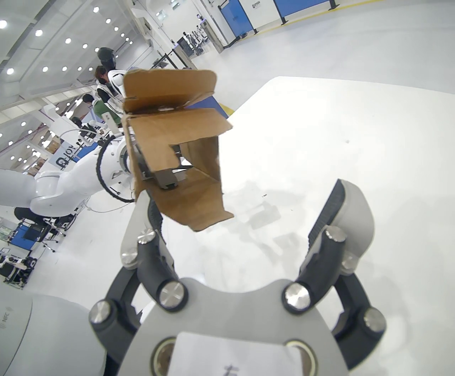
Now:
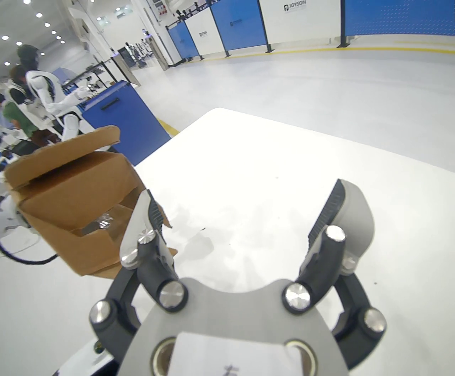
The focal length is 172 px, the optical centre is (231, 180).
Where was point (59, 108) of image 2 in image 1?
hidden
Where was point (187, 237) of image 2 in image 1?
[249, 202]
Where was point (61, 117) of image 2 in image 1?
hidden
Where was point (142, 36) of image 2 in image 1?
[197, 22]
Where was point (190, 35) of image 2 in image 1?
[243, 9]
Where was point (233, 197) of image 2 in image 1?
[297, 164]
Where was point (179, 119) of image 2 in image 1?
[237, 99]
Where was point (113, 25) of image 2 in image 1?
[171, 17]
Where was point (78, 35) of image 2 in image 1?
[143, 33]
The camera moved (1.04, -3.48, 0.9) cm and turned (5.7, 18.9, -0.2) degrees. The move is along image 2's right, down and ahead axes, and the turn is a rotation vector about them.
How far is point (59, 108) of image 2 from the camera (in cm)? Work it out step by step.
Match in image 1: hidden, so can't triangulate
Depth by eye ≈ 159.3 cm
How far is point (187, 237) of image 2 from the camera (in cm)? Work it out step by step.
Match in image 1: (249, 202)
Lens distortion: small
Corrected for the turn = (249, 202) rotated by (-5.7, -18.9, 0.2) degrees = (191, 220)
Shift in y = 220 - 237 = -17 px
Pixels from centre = 220 - 180 = 40 px
Depth = (focal length × move down - pixels from centre × move ahead) / shift = (172 × (-3.48) - 40 × 0.9) / (-17) = (-598.56 - 36) / (-17) = -634.56 / (-17) = 37.3 cm
